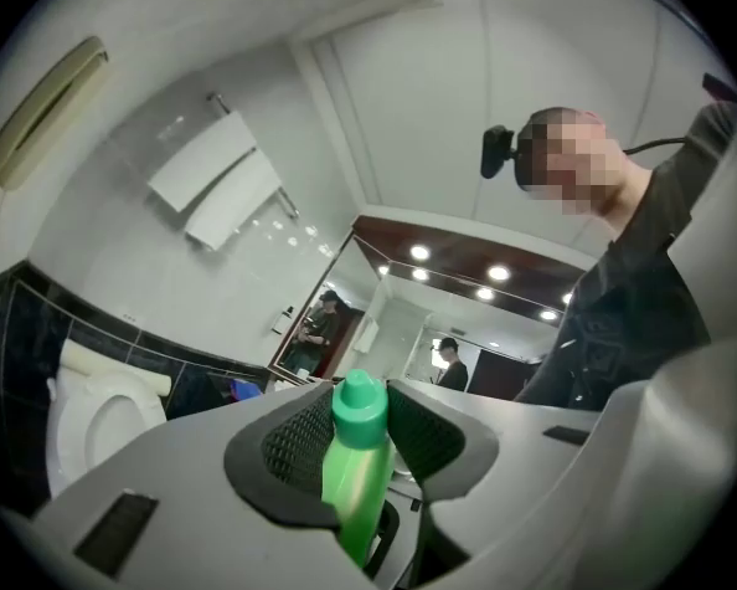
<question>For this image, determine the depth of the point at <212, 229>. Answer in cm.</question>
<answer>46.3 centimetres</answer>
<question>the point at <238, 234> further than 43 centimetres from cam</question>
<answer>yep</answer>
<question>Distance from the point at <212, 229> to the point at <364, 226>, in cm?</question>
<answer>95.4 centimetres</answer>
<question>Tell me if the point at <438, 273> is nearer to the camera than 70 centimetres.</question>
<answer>nope</answer>
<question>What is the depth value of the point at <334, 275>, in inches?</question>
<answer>50.4 inches</answer>
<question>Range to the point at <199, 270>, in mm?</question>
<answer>541 millimetres</answer>
